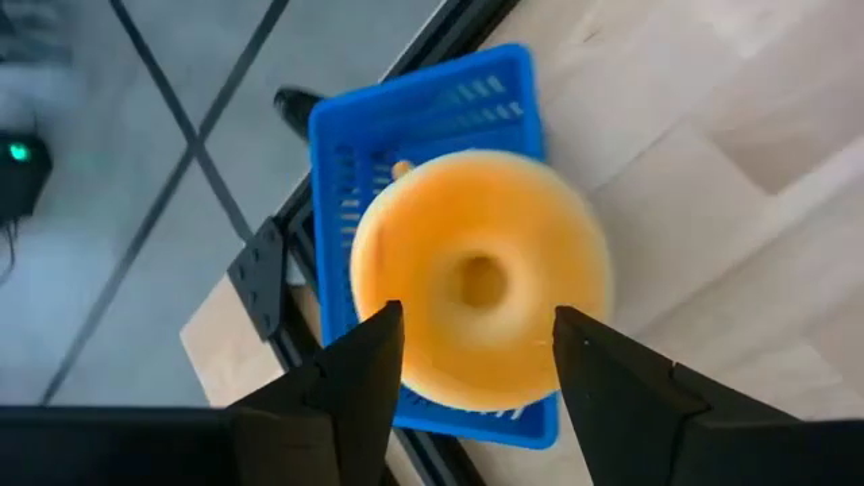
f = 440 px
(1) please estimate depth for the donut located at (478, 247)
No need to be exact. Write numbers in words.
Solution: Thirteen centimetres
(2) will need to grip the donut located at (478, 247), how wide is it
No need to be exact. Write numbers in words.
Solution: Eight centimetres
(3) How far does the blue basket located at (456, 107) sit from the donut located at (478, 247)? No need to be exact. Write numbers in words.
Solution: Nine centimetres
